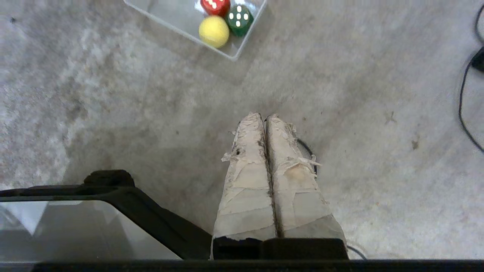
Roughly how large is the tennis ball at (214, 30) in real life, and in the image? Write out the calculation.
True size ≈ 6.3 cm
Endpoints: (201, 23), (228, 37)
Size in the image = √((228 − 201)² + (37 − 23)²) = 30 px
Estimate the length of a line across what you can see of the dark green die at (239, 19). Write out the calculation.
True size ≈ 5.4 cm
Endpoints: (228, 27), (250, 13)
Size in the image = √((250 − 228)² + (27 − 13)²) = 26 px
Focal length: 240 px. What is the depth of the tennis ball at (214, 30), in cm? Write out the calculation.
Depth = focal length × true size / size in the image = 240 × 6.3 / 30 = 50.4 cm
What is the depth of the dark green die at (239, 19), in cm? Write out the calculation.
Depth = focal length × true size / size in the image = 240 × 5.4 / 26 = 49.8 cm
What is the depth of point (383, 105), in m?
0.549
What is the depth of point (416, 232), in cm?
56.8
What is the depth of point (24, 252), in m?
0.347
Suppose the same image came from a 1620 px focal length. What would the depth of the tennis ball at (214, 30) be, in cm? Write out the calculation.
Depth = focal length × true size / size in the image = 1620 × 6.3 / 30 = 340.2 cm
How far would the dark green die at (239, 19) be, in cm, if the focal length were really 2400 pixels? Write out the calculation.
Depth = focal length × true size / size in the image = 2400 × 5.4 / 26 = 498.5 cm
